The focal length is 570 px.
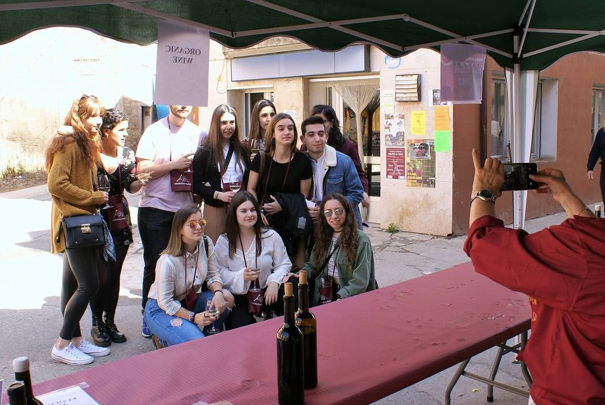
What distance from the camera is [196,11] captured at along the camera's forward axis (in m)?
3.24

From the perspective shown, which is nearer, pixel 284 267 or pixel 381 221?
pixel 284 267

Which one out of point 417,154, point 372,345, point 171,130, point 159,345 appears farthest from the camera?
point 417,154

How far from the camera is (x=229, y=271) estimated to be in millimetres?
4041

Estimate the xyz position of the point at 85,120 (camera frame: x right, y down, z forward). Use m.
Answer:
(-1.45, -0.55, 3.88)

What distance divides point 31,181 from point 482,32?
45.6ft

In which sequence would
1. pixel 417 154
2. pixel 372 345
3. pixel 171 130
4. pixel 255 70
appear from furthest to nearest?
1. pixel 255 70
2. pixel 417 154
3. pixel 171 130
4. pixel 372 345

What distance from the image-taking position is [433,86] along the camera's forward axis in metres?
7.90

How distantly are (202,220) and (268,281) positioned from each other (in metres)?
0.63

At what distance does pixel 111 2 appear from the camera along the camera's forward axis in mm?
2806

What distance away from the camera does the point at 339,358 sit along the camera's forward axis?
7.15ft

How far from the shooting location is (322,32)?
3.88 meters

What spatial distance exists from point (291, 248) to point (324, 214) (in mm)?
550

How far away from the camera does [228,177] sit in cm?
452

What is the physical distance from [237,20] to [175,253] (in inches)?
60.2

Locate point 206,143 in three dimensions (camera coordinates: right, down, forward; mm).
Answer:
(-754, -466, 4537)

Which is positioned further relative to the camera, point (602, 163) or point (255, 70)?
point (255, 70)

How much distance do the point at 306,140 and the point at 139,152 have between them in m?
1.33

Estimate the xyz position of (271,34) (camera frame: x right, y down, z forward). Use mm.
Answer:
(-195, -1074, 3658)

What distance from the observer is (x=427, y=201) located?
8178mm

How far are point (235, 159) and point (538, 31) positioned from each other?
8.17ft

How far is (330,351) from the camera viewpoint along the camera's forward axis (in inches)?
88.7
